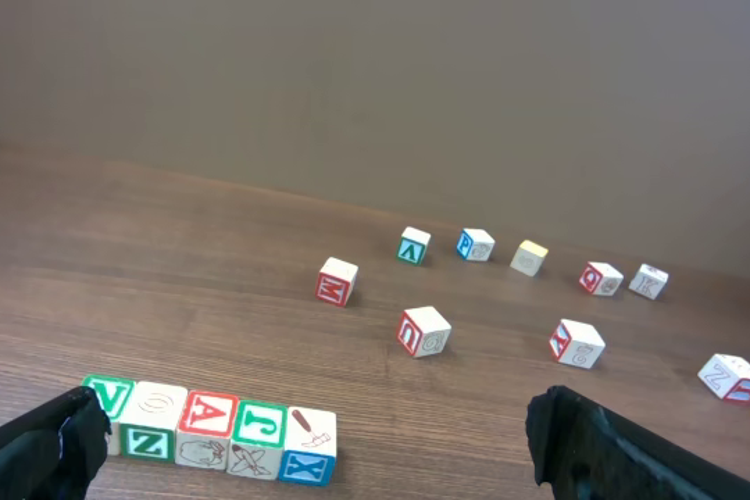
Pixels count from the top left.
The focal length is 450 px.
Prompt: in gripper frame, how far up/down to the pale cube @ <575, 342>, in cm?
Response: Shift 17.2 cm down.

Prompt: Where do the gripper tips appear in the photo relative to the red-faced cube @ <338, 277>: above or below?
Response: In the photo, the gripper tips are below the red-faced cube @ <338, 277>.

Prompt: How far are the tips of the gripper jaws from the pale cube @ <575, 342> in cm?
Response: My estimate: 37.3 cm.

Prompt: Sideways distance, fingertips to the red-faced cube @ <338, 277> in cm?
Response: 1.2 cm to the right, more or less.

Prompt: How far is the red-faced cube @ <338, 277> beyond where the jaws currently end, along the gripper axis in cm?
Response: 28.4 cm more.

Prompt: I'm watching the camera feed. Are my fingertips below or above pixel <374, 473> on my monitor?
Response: The fingertips appear above pixel <374, 473> in the camera image.

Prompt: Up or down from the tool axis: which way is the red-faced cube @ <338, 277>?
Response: Shift down.

